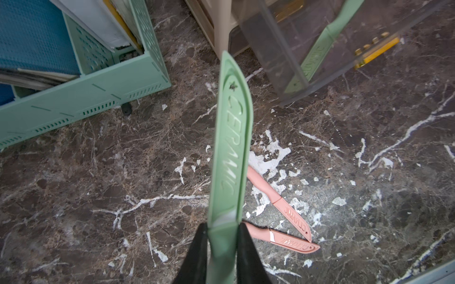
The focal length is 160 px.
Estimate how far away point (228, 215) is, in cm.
8.3
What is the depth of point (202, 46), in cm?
28.4
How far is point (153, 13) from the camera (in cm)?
28.5
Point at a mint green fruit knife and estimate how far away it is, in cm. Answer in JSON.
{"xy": [234, 111], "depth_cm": 7.8}
